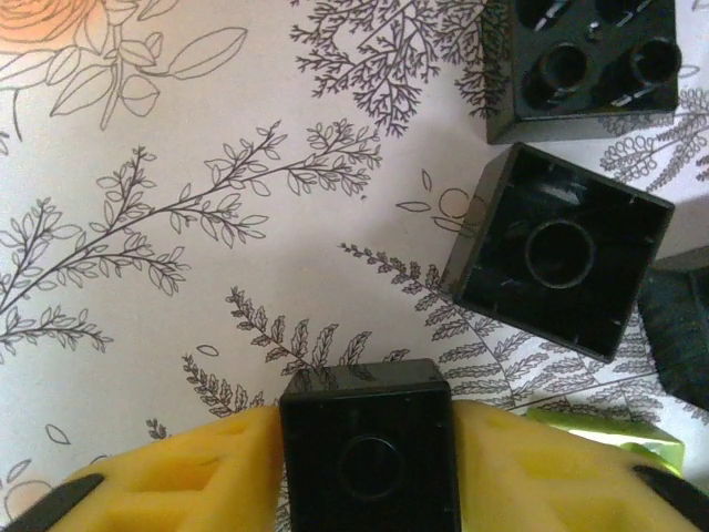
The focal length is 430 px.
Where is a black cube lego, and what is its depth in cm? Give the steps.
Pixel: (370, 440)
Endpoints: (284, 456), (455, 444)
Size in pixels = sqrt((455 - 284)**2 + (456 - 444)**2) = 171 px
True size ~ 3.2 cm
Distance from the camera = focal length * true size / size in pixels = 430 * 3.2 / 171 = 8.0 cm
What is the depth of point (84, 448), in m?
0.104
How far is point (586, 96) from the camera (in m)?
0.081
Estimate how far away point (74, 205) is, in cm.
10.2
